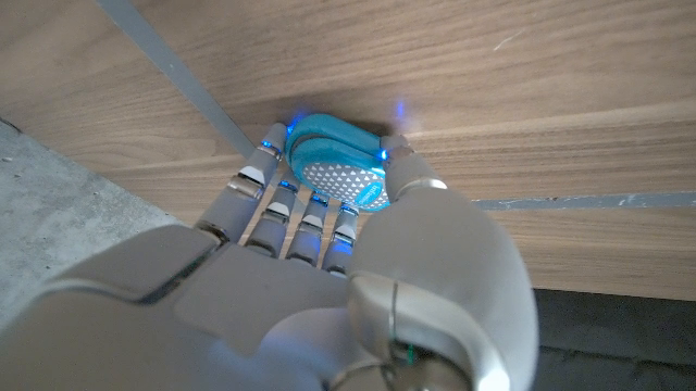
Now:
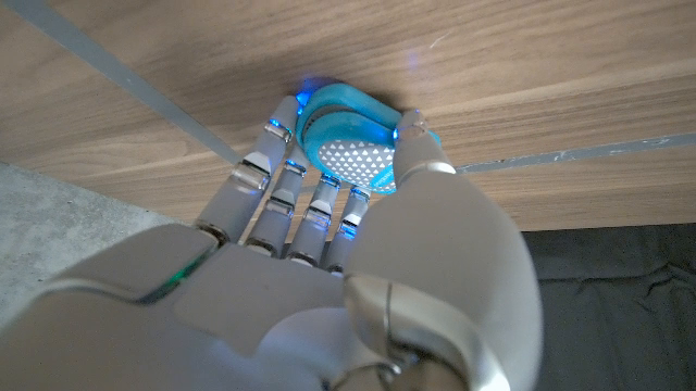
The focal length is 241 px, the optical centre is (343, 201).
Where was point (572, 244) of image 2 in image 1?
[622, 315]
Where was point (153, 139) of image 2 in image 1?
[185, 134]
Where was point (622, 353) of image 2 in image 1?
out of view
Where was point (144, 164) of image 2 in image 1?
[171, 161]
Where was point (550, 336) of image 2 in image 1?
out of view
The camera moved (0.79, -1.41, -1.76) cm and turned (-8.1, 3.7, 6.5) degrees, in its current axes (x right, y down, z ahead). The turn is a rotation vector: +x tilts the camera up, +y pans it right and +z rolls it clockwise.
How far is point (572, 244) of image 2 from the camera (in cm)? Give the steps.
Match in image 1: (622, 315)
Lens distortion: small, but non-square pixels can throw off triangulation
Depth by eye ≈ 45.6 cm
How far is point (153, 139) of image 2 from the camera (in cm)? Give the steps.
Match in image 1: (185, 134)
Lens distortion: small
With the camera's turn undone = (185, 134) rotated by (8.1, -3.7, -6.5) degrees = (144, 113)
Shift in y = 113 - 139 = -26 px
Pixels from centre = 113 - 201 = -88 px
Depth = (focal length * move down - pixels from centre * move ahead) / shift = (241 * (-1.41) - (-88) * (-1.76)) / (-26) = (-339.81 - 154.88) / (-26) = -494.69 / (-26) = 19.0 cm
